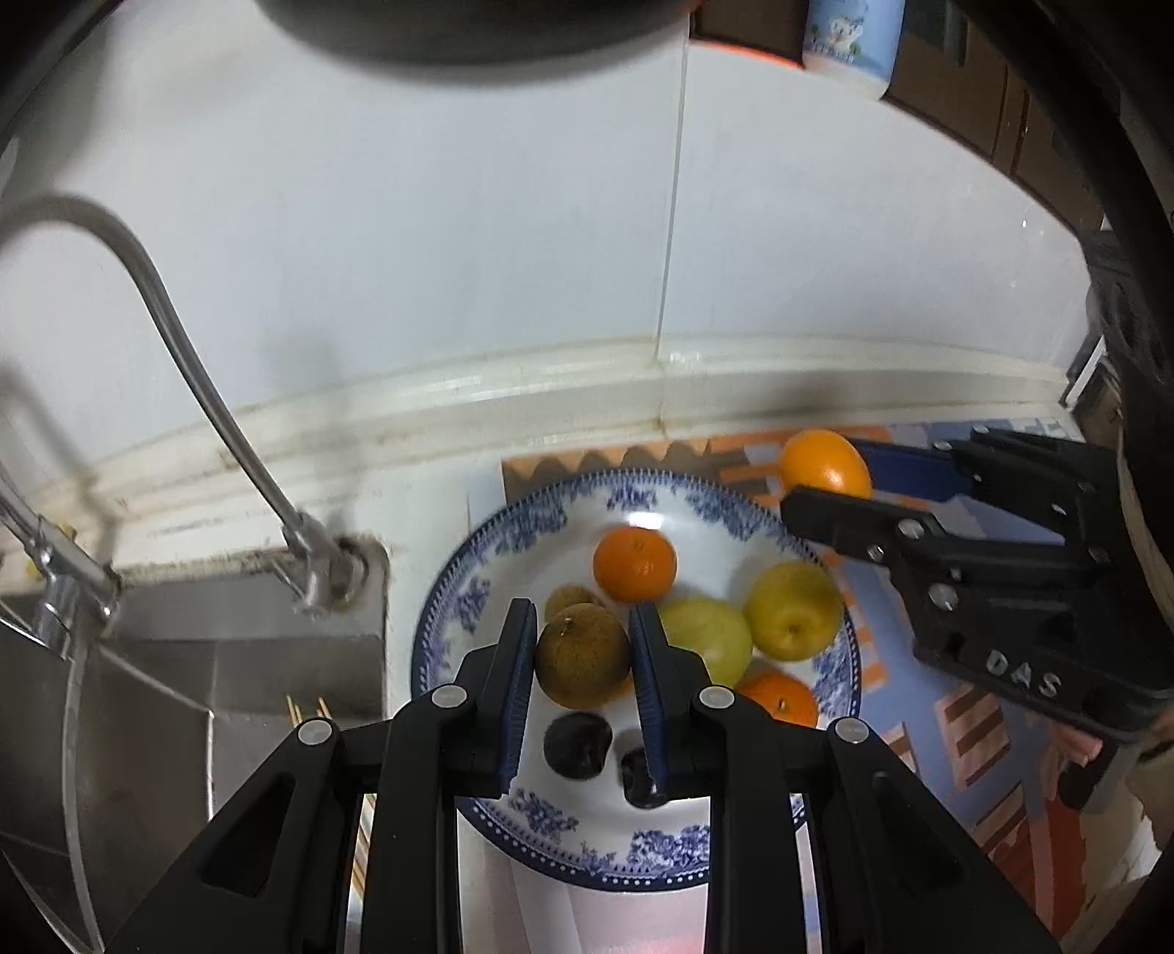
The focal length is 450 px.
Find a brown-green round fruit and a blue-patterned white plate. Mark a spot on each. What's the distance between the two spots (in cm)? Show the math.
Brown-green round fruit: pixel (585, 654), depth ≈ 10.6 cm
Blue-patterned white plate: pixel (577, 833), depth ≈ 14.4 cm
Offset in the image plane ≈ 9.5 cm
Depth offset = 14.4 − 10.6 = 3.8 cm
Total distance = √(offset in the image plane² + depth offset²) = √(9.5² + 3.8²) = 10.2 cm
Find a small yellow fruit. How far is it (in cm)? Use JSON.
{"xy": [797, 604], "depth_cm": 17.1}
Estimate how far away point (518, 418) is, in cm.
27.9
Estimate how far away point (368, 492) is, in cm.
27.0
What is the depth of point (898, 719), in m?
0.172
